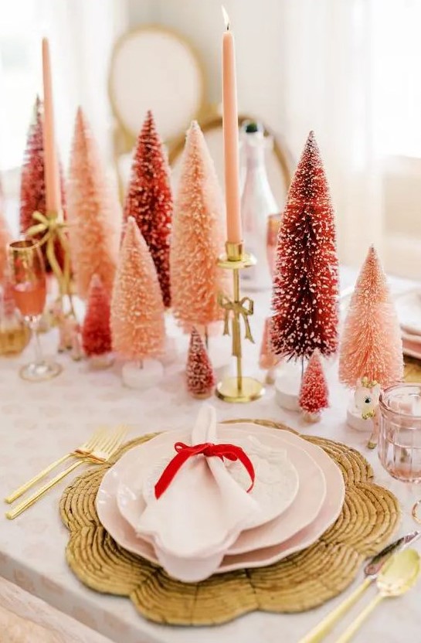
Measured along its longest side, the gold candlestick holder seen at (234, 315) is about 21cm.
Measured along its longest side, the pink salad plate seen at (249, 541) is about 28cm.
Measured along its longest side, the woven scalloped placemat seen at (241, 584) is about 34cm.
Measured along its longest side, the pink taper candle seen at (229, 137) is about 29cm.
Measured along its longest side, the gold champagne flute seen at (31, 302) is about 20cm.
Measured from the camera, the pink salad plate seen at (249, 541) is 140cm away.
